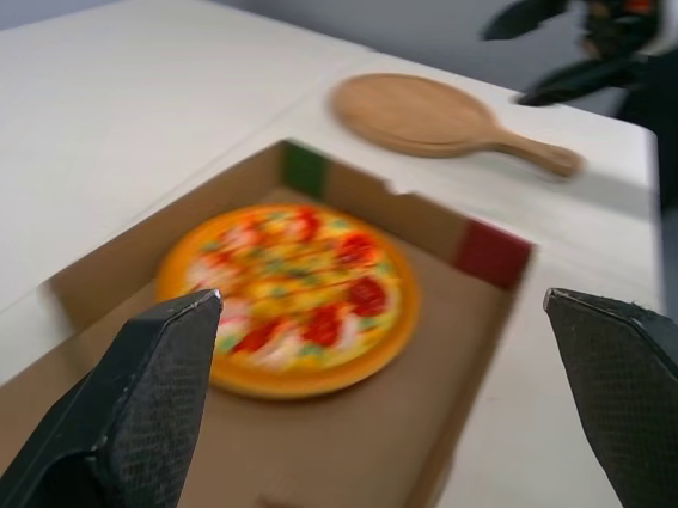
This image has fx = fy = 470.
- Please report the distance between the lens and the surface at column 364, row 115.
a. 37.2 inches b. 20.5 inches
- b.
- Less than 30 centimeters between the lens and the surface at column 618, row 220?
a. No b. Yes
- a.
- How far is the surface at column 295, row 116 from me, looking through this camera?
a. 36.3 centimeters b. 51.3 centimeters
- b.
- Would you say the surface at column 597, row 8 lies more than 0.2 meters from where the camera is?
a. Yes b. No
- a.
